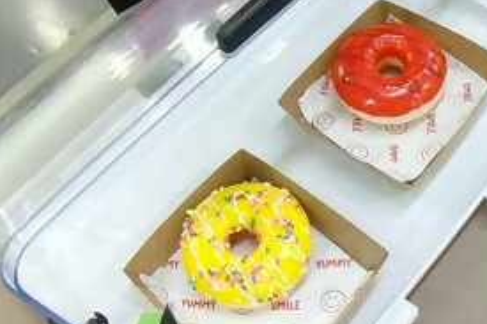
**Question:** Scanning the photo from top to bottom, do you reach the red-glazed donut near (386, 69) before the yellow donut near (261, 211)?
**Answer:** yes

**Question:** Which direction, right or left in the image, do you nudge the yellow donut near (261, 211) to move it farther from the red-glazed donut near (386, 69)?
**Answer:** left

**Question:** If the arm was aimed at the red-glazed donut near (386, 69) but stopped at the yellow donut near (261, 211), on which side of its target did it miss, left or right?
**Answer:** left

